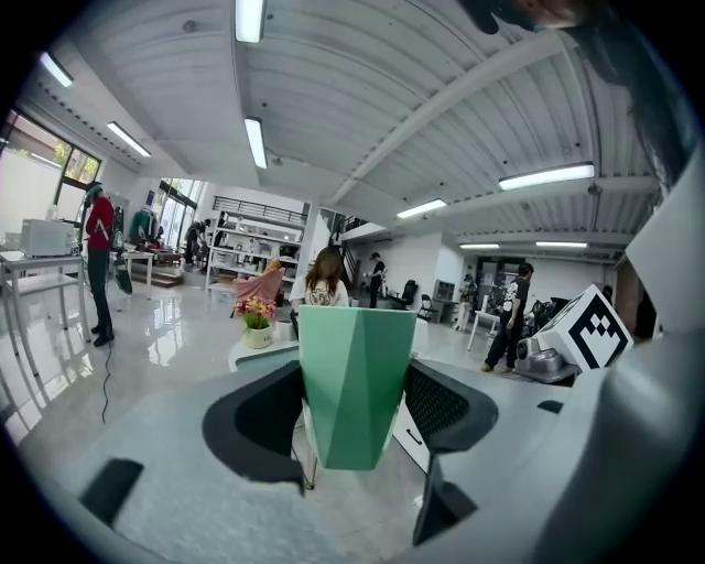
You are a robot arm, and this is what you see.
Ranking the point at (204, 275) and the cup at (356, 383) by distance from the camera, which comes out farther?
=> the point at (204, 275)
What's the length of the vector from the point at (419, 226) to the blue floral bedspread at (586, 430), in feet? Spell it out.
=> not in frame
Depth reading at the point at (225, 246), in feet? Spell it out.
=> ten feet
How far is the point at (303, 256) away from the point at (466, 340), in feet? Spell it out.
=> fourteen feet
